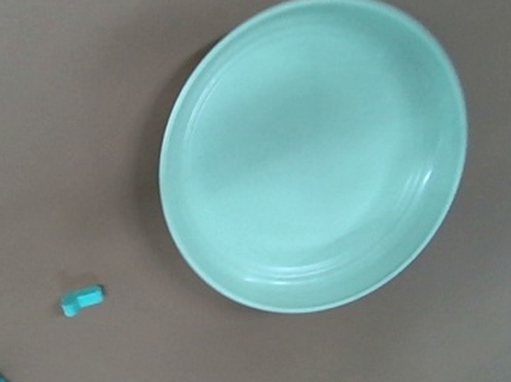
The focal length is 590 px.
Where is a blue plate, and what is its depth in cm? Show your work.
Pixel: (313, 154)
Opposite edges: (196, 271), (431, 36)
Size in pixels = √((431 - 196)² + (271 - 36)²) = 332 px
True size ≈ 19.6 cm
Distance = focal length × true size / size in pixels = 590 × 19.6 / 332 = 34.8 cm
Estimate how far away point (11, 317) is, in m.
0.38
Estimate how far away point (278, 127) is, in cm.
36.2
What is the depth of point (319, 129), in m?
0.37
